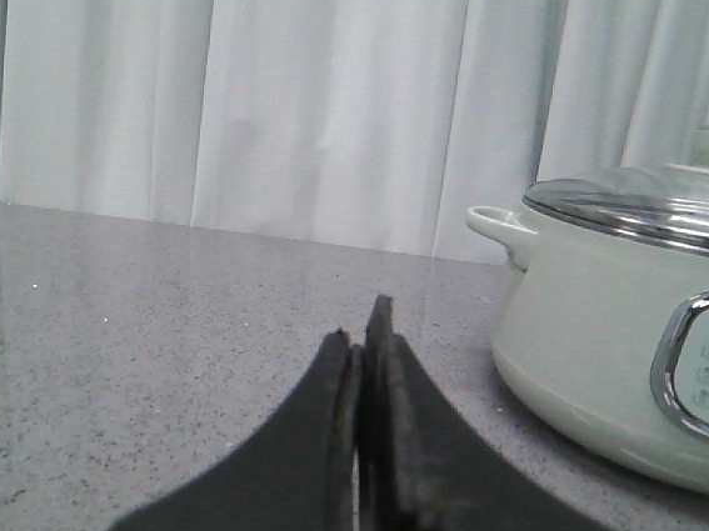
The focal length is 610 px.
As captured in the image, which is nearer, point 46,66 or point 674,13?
point 674,13

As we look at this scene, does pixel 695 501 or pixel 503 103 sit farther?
pixel 503 103

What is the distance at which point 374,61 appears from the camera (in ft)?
2.41

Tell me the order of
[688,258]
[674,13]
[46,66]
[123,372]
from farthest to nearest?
[46,66] > [674,13] > [123,372] > [688,258]

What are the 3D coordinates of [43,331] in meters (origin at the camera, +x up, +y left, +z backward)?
(-0.046, 0.217, -0.441)

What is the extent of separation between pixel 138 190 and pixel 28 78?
0.597 feet

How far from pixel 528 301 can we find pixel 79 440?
256 millimetres

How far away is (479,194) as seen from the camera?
2.522 feet

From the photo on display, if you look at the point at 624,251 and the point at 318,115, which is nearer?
the point at 624,251

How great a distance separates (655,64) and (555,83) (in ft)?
0.39

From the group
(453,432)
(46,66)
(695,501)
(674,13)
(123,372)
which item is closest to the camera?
(453,432)

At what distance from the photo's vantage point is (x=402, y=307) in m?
0.58

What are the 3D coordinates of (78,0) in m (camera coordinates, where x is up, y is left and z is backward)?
(0.314, 0.326, -0.727)

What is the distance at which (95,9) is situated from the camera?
2.393ft

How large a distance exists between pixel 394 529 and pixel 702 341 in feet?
0.88

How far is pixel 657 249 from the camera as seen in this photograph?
0.30 m

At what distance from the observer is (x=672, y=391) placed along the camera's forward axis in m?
0.30

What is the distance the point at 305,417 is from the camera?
0.09 m

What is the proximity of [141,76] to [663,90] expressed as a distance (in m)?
0.63

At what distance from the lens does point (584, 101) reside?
2.379ft

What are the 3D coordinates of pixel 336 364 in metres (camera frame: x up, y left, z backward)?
(-0.018, 0.003, -0.111)

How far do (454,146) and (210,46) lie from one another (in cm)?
31.8

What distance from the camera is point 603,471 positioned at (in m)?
0.34
